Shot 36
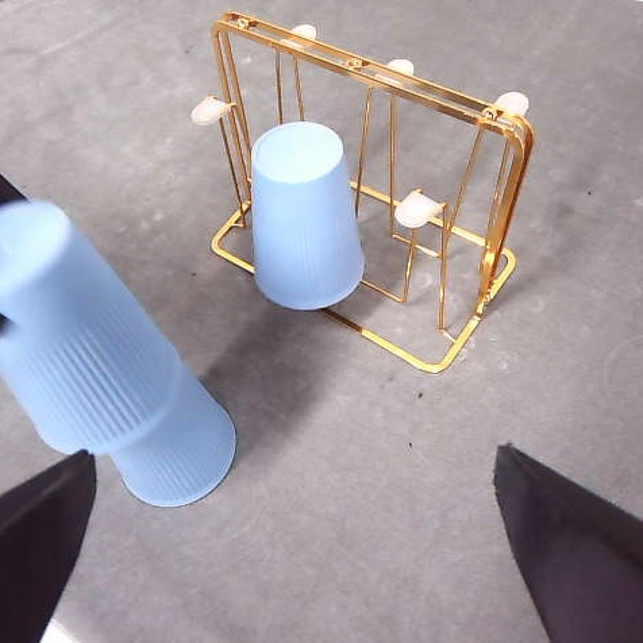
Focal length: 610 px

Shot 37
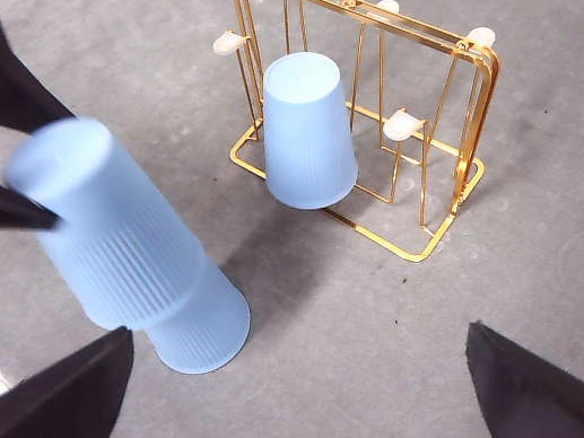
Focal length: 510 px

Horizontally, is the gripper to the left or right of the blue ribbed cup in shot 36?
Right
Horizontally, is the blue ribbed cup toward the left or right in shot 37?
Left
